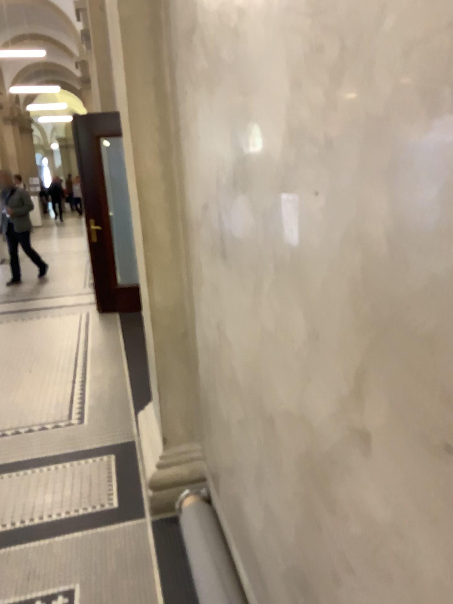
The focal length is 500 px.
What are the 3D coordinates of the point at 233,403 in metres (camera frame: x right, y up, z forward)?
(0.02, -0.31, 1.49)

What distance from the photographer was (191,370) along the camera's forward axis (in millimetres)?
2232

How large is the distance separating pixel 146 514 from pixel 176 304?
98cm

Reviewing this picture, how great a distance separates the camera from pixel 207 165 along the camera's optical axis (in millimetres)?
1467

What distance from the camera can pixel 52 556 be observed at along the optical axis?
6.82 ft

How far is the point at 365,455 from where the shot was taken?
2.33 feet

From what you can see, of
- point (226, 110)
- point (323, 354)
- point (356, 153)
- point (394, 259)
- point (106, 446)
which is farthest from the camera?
point (106, 446)

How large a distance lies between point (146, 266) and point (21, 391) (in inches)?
87.1

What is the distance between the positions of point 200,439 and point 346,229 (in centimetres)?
173

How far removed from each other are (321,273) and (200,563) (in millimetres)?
1463

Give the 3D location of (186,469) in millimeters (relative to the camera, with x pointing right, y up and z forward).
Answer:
(-189, -780, 2303)

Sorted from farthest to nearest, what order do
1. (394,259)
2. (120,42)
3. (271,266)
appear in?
(120,42) → (271,266) → (394,259)

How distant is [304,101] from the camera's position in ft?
2.55

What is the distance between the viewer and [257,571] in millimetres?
1455

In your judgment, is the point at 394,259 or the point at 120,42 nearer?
the point at 394,259

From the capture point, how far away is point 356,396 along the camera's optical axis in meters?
0.72

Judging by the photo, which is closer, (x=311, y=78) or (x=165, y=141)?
(x=311, y=78)

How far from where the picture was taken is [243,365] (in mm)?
1330

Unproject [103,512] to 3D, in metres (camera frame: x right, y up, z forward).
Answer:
(-0.58, -0.99, 2.33)

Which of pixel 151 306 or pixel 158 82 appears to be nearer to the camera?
pixel 158 82

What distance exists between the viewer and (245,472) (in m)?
1.46

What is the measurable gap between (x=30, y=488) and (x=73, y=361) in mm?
1867

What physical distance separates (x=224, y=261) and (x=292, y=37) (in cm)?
69
